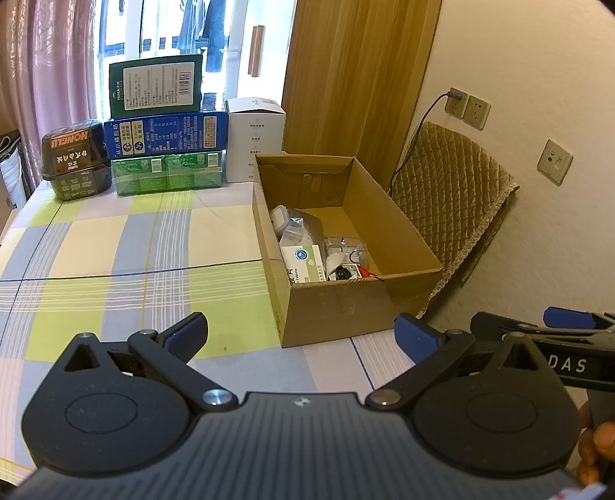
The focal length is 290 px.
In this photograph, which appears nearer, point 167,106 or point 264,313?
point 264,313

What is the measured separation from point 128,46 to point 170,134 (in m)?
1.289

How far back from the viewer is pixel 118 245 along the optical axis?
1.543ft

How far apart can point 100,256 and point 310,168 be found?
17.77 inches

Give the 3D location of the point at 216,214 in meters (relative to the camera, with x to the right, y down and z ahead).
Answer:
(-0.181, -0.066, 0.585)

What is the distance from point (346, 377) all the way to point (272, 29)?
100.7 centimetres

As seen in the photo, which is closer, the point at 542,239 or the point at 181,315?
the point at 181,315

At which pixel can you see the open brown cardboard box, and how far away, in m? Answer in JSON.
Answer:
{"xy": [404, 245], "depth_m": 0.439}

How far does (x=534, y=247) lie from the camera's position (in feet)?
1.879

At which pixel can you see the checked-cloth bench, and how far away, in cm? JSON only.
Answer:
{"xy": [116, 245], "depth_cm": 46.9}

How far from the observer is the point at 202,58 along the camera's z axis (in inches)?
17.91

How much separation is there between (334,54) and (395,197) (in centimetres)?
53.7

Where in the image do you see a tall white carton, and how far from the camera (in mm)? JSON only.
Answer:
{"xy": [253, 138], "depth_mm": 625}

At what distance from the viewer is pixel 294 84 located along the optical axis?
0.734m

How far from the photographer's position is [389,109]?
2.919ft

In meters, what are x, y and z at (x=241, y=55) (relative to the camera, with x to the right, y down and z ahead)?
(-0.340, -1.059, 1.328)

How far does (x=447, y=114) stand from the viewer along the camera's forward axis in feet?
2.571

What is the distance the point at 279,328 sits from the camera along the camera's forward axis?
0.386 meters

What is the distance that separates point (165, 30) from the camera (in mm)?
1412

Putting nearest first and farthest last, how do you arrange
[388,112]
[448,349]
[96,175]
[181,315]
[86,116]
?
[448,349] → [181,315] → [96,175] → [388,112] → [86,116]
